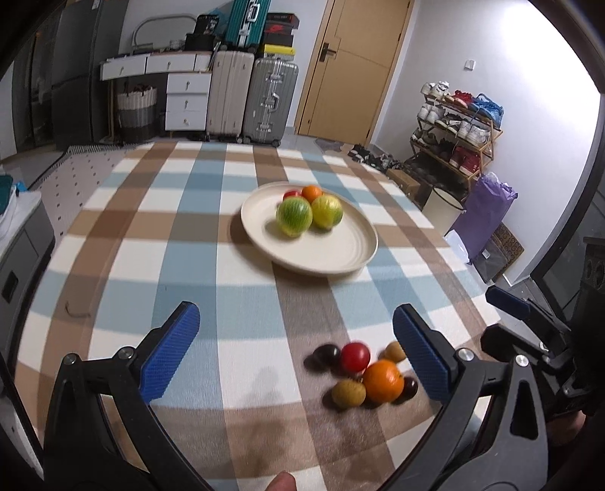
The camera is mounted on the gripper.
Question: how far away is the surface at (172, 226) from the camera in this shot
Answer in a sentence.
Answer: In camera coordinates, the surface at (172, 226) has a depth of 28 cm.

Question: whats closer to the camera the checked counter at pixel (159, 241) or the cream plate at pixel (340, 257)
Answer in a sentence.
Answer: Of the cream plate at pixel (340, 257) and the checked counter at pixel (159, 241), the one nearer the lens is the checked counter.

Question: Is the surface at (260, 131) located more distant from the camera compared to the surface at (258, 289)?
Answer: yes

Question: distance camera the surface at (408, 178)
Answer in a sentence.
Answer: In this image, the depth of the surface at (408, 178) is roughly 158 cm.

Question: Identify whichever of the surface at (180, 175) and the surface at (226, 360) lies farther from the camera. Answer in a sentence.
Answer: Ranking the surface at (180, 175) and the surface at (226, 360) by depth, the farther comes out as the surface at (180, 175).

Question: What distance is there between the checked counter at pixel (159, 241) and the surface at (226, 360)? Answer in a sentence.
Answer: The distance separating the checked counter at pixel (159, 241) and the surface at (226, 360) is roughly 17 cm.

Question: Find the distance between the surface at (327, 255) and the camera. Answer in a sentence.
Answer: The surface at (327, 255) appears at a camera distance of 31 cm.

